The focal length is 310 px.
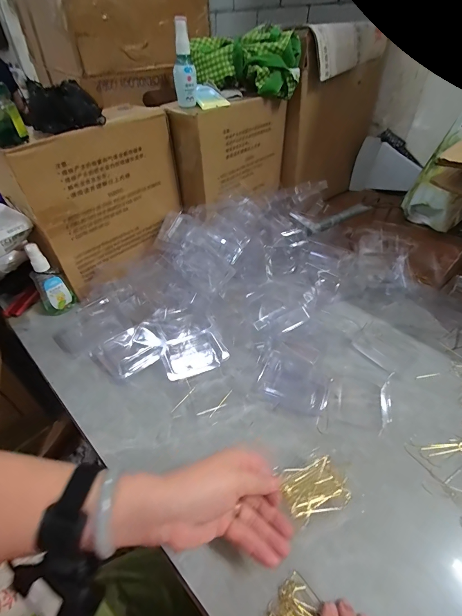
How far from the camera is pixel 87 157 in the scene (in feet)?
1.585

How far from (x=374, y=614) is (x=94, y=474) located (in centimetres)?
27.2

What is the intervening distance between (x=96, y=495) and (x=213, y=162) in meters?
0.565

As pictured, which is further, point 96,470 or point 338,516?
point 338,516

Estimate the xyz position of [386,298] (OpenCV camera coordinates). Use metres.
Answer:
(0.289, -0.018, 0.570)

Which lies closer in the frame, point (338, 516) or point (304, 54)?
point (338, 516)

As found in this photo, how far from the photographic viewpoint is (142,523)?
0.243 meters

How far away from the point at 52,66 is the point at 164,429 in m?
1.054

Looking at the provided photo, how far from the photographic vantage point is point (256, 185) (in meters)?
0.743

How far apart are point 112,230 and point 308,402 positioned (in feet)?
1.493

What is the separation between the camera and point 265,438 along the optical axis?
38.0 cm

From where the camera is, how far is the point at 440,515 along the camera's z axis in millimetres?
320

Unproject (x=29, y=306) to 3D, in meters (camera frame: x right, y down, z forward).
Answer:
(-0.385, -0.004, 0.585)

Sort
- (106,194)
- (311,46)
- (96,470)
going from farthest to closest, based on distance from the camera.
(311,46) → (106,194) → (96,470)

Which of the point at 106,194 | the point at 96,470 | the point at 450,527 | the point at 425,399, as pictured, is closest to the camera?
the point at 96,470

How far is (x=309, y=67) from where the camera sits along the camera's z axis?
0.642 meters

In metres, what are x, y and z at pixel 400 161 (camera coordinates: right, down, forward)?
(0.501, -0.431, 0.904)

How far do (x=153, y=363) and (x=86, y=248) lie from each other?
25.3 cm

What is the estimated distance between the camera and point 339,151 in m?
0.852

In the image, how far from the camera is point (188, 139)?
0.565 meters

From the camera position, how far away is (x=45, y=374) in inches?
18.92

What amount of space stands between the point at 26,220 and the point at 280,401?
47.9 centimetres
